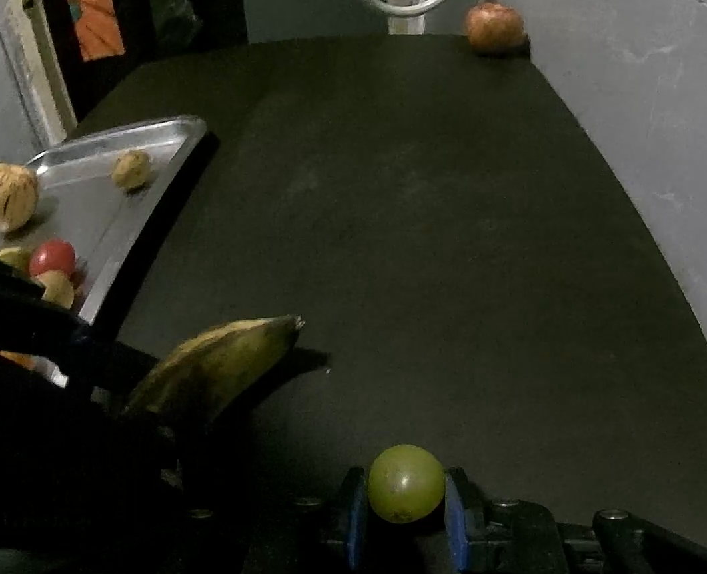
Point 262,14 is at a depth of 1104 mm.
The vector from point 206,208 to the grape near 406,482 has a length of 230 mm.
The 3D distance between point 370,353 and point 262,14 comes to 1172 mm.
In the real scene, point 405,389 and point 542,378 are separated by 58 mm, point to point.
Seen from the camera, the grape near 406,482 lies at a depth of 134 mm.
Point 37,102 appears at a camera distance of 849 mm.
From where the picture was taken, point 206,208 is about 306 mm away.
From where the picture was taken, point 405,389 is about 197 mm away.
